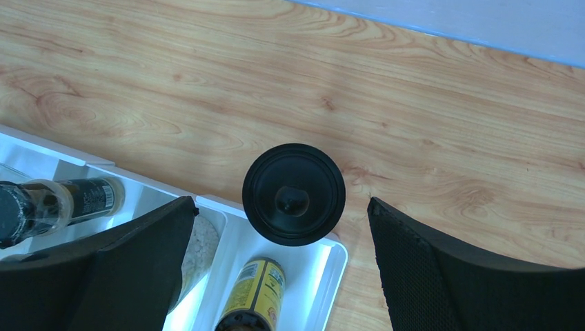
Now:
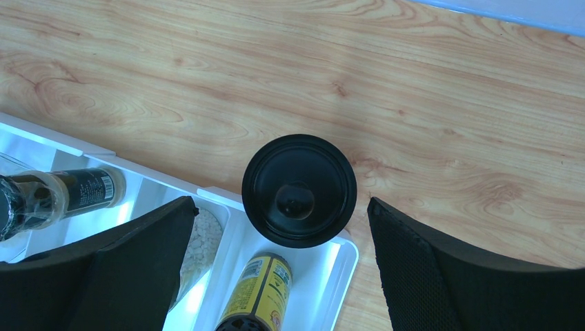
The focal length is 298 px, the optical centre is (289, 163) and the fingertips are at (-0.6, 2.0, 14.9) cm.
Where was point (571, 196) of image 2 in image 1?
[536, 199]
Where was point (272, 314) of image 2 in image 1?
[269, 310]
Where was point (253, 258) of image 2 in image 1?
[249, 262]
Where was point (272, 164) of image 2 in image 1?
[269, 170]
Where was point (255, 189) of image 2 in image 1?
[255, 192]
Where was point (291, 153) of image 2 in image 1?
[287, 160]
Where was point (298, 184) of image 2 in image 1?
[294, 187]
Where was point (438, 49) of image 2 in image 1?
[416, 68]
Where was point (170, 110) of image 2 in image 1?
[169, 123]
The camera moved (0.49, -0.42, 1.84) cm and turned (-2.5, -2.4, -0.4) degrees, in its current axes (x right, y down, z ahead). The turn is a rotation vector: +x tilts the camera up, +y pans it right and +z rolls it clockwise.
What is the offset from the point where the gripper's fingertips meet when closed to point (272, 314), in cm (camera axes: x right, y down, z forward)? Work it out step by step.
In image 1: (269, 310)
Lens distortion: small
Corrected for the turn = (269, 310) rotated by (2.5, 2.4, 0.4) degrees = (281, 294)
Shift in y = 294 − 314 = -20 px
Pixels from centre = 294 − 163 = 131 px
Depth = (focal length × move down − pixels from centre × move ahead) / shift = (298 × (-0.42) − 131 × 1.84) / (-20) = (-125.16 − 241.04) / (-20) = -366.2 / (-20) = 18.3 cm
Right of the camera = (x − centre x) × depth / focal length = (272 − 289) × 18.3 / 298 = -1.0 cm
Down from the camera = (y − centre y) × depth / focal length = (314 − 163) × 18.3 / 298 = 9.3 cm
From the fingertips = (right, down, depth) − fingertips = (-1.0, 9.3, 18.3) − (-0.6, 2.0, 14.9) = (-0.4, 7.3, 3.4) cm
Between the fingers? no
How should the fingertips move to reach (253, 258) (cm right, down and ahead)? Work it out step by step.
In image 1: (249, 262)
Lens distortion: small, but the point shifts too little to triangulate reliably
Estimated depth ≈ 25.7 cm
Right of the camera = (x − centre x) × depth / focal length = (253 − 289) × 25.7 / 298 = -3.1 cm
Down from the camera = (y − centre y) × depth / focal length = (258 − 163) × 25.7 / 298 = 8.2 cm
From the fingertips = (right, down, depth) − fingertips = (-3.1, 8.2, 25.7) − (-0.6, 2.0, 14.9) = (-2.5, 6.2, 10.8) cm
Between the fingers? no
